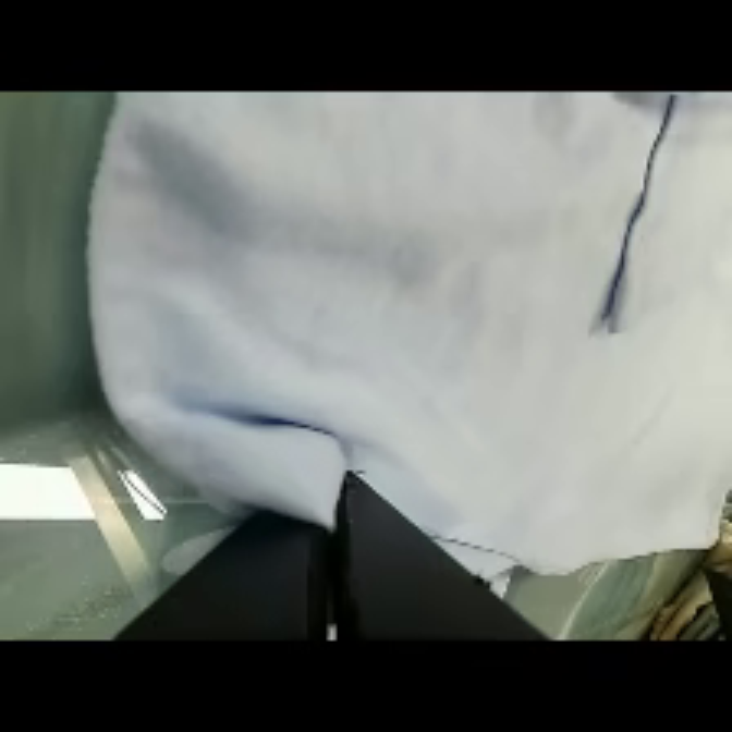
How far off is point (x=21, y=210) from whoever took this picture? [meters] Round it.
0.11 m.
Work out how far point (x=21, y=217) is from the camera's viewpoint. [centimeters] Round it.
11 cm.
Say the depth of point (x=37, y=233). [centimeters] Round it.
12 cm.
